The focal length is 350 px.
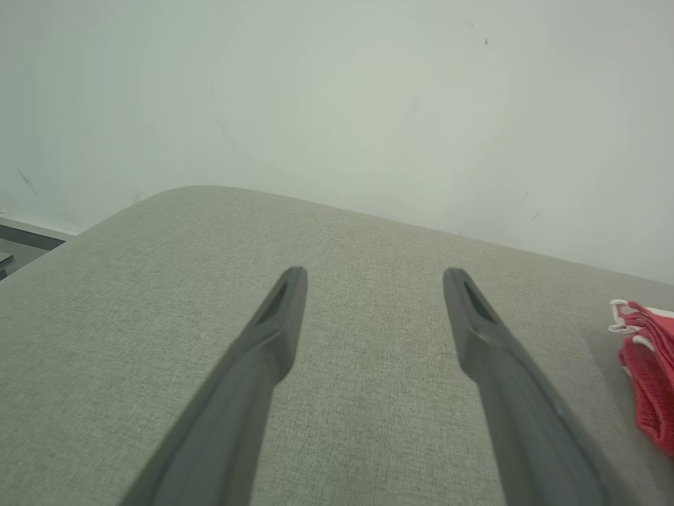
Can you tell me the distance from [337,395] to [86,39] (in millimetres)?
729

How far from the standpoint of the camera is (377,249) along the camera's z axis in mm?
368

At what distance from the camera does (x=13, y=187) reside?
771 mm

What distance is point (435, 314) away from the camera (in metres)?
0.284

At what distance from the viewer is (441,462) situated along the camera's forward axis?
18.8cm

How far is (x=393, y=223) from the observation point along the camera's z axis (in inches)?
17.33

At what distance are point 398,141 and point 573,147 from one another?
288mm

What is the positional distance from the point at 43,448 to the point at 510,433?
0.734ft

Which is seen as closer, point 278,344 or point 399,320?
point 278,344

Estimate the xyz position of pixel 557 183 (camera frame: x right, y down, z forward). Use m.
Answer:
(0.380, -0.119, 0.557)

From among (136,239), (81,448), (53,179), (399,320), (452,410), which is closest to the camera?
(81,448)

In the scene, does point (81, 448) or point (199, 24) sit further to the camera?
point (199, 24)

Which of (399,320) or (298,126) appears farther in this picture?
(298,126)

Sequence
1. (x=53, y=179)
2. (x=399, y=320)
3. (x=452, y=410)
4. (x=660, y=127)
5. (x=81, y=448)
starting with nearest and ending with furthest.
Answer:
(x=81, y=448) < (x=452, y=410) < (x=399, y=320) < (x=660, y=127) < (x=53, y=179)

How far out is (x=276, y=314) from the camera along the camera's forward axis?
0.087 m

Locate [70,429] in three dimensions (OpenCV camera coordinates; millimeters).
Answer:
(-141, 93, 186)

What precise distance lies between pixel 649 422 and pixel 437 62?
508 mm

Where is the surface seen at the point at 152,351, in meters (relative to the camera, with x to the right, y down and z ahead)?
(-0.120, 0.064, 0.232)

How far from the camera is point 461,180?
58.4cm

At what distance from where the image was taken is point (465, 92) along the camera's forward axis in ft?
1.696

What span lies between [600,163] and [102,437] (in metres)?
0.705

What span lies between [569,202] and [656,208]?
0.154 m

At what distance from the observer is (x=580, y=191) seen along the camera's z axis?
1.822 feet
